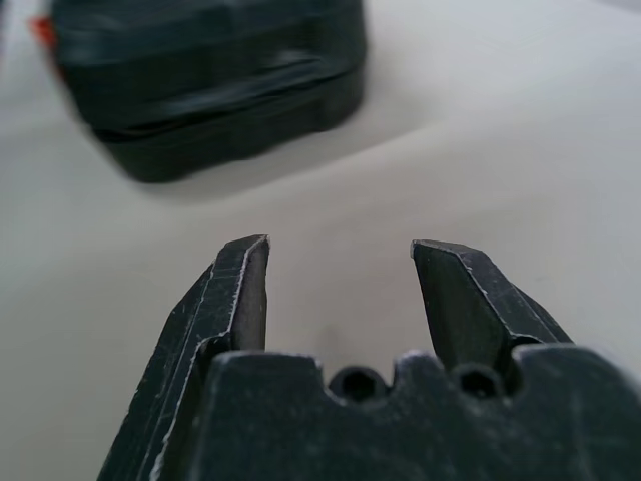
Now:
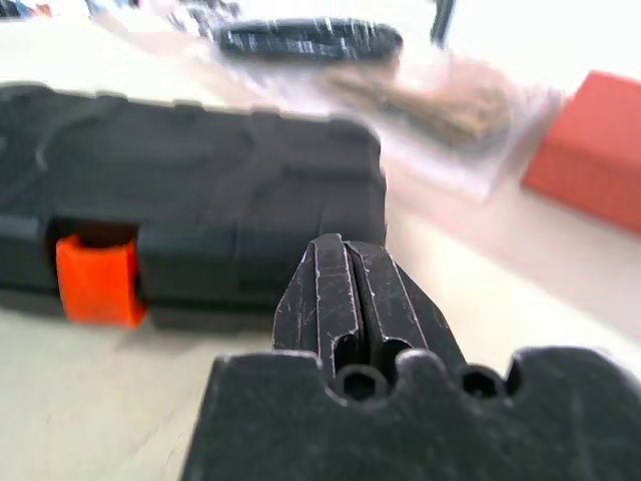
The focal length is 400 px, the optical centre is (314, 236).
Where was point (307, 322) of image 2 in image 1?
on the gripper
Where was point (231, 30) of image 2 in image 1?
out of view
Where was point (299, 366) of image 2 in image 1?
on the gripper
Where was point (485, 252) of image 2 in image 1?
out of view
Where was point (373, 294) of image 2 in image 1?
on the gripper
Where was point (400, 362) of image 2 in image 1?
on the gripper
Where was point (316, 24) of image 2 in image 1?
out of view
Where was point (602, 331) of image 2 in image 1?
out of view
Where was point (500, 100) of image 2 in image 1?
out of view
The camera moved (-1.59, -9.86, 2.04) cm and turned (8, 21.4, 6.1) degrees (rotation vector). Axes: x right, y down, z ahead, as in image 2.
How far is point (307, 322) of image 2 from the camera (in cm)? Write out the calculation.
In image 1: it moves with the camera, so can't triangulate
Depth ≈ 6.6 cm
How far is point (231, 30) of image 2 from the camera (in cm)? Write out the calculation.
In image 1: out of view, so can't triangulate
Depth ≈ 47.1 cm
